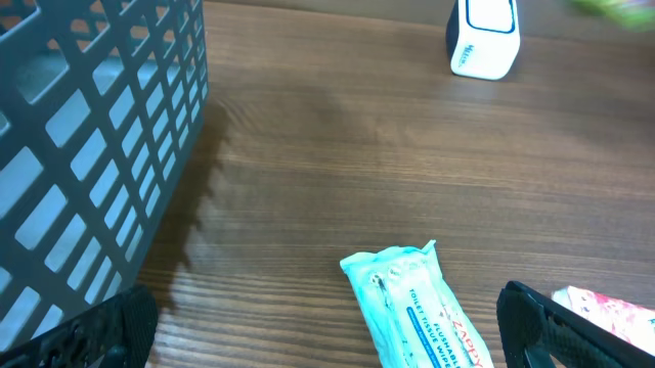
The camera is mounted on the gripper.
The distance from the gripper fingertips to the red-and-white packet is what? Report lengths in mm.

about 286 mm

